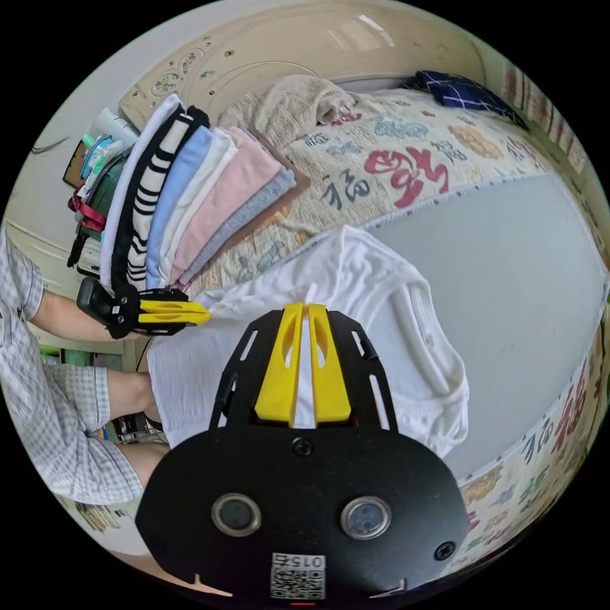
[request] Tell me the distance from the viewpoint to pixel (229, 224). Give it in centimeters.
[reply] 32.6 cm.
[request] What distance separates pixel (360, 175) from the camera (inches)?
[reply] It's 11.7 in away.
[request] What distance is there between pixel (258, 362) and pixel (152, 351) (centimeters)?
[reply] Somewhere around 57.1 cm.
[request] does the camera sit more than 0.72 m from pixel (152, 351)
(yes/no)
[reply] No.
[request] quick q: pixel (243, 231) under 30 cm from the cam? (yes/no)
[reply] No.
